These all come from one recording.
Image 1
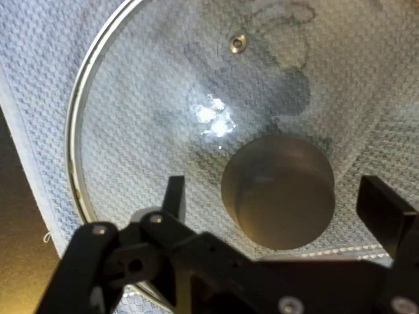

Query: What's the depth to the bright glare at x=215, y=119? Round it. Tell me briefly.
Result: It's roughly 20 centimetres from the lens.
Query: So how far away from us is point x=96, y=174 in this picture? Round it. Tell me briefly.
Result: The depth is 22 centimetres.
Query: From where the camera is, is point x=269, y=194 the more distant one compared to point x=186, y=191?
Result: no
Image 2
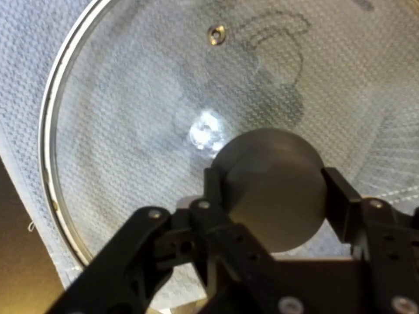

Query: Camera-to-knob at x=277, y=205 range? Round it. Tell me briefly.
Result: About 15 centimetres from the camera.
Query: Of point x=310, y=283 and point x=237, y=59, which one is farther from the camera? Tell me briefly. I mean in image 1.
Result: Point x=237, y=59 is further away.
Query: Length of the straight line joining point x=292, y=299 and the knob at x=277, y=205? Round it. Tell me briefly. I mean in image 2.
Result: It's about 8 centimetres.
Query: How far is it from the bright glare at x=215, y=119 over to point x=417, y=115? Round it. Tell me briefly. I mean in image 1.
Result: approx 13 centimetres
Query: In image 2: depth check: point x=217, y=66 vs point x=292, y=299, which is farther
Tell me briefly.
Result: Point x=217, y=66 is further away.
